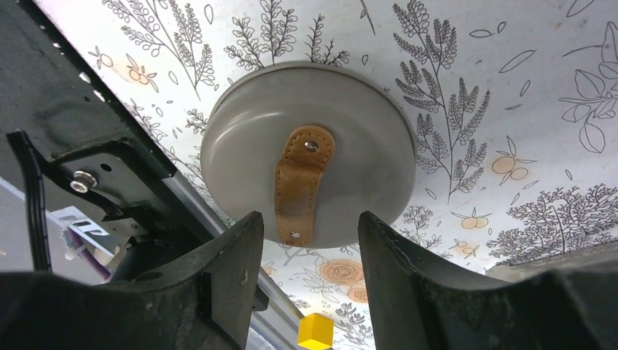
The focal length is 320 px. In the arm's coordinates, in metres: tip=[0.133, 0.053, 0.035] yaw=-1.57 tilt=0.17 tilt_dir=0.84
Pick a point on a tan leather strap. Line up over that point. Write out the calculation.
Tan leather strap: at (310, 147)
Spot straight below the gripper: (311, 210)
Gap right in the picture ≈ 0.000 m
Gap up in the picture ≈ 0.035 m
Picture right, in the arm's axes = (cos(yaw), sin(yaw)) = (cos(-1.57), sin(-1.57)) = (0.001, -1.000)
Picture up, in the arm's axes = (-sin(yaw), cos(yaw)) = (1.000, 0.001)
Move = gap right × picture right + gap up × picture up = 0.000 × (0.001, -1.000) + 0.035 × (1.000, 0.001) = (0.035, 0.000) m
Goal = tip + move = (0.133, 0.053) + (0.035, 0.000) = (0.168, 0.053) m
Distance to move = √(0.035² + 0.000²) = 0.035 m
Lined up before moving (within 0.02 m)? 0.035 ≥ 0.02, so no
